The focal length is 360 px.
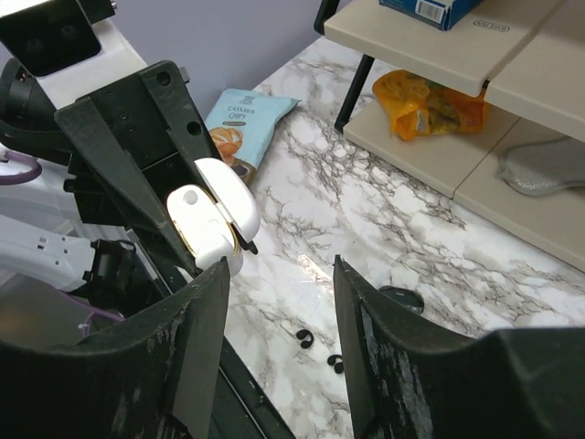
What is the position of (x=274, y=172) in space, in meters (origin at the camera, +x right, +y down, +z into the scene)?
(-0.038, -0.093, 0.683)

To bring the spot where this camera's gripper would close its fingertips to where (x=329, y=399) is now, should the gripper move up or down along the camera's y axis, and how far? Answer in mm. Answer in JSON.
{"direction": "down", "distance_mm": 216}

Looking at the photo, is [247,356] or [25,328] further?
[25,328]

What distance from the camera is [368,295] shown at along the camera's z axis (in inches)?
4.04

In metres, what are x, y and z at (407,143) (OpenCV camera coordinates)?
(0.191, -0.133, 0.609)

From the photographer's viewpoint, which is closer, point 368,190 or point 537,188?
point 537,188

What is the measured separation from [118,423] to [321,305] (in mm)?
489

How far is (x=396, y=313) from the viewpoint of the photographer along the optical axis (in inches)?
3.51

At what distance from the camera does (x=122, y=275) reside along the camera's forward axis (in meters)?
0.521

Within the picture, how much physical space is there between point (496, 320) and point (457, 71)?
0.318 meters

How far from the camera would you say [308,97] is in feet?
2.498

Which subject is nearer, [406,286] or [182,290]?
[182,290]

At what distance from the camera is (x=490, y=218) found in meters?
0.524

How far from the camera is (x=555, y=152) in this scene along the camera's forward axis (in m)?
0.519

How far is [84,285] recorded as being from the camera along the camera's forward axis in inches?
18.94

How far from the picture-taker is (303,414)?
1.549ft

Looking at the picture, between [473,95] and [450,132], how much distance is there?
211mm

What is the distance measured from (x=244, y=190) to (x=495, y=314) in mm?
441

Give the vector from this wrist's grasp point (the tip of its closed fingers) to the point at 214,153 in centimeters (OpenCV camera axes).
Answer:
(-4.2, -6.0, 6.3)

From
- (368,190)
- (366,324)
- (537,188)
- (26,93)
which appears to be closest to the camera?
(366,324)

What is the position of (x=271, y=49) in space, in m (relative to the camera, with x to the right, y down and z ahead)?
(-0.053, -0.399, 0.831)

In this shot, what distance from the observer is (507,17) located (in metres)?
0.411

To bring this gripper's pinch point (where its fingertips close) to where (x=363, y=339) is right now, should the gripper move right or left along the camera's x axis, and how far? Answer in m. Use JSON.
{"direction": "right", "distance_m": 0.022}

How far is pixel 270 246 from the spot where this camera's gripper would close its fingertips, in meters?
0.462

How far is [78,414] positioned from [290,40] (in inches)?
36.08

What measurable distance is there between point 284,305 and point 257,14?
0.608m

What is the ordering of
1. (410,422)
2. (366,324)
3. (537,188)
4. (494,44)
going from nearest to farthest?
(410,422) < (366,324) < (494,44) < (537,188)
